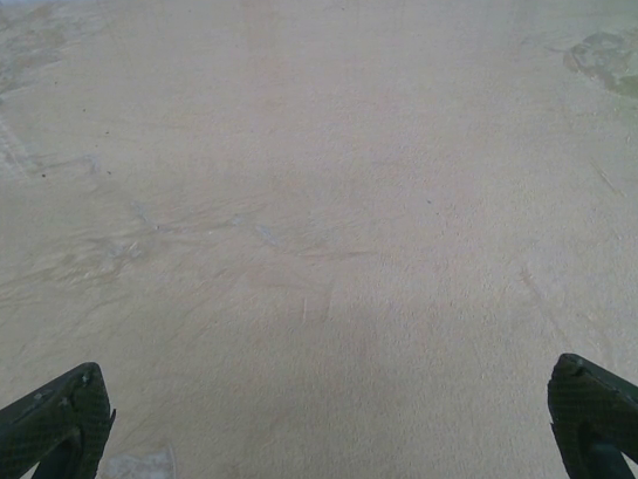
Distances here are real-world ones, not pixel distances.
The vector from the point at (509, 189) to the point at (379, 273) has a length of 0.08 meters.
Of the pair the point at (376, 332) and the point at (554, 466), the one farther out is the point at (376, 332).
Measured from the camera, the point at (589, 247) is 0.19 meters away.
From the camera's viewpoint, the farther of the point at (379, 273) and the point at (506, 414) is the point at (379, 273).
Seen from the camera, the point at (157, 214) lies at a depth of 0.22 meters.
The estimated depth of the point at (509, 189) from the camera is 0.22 meters.
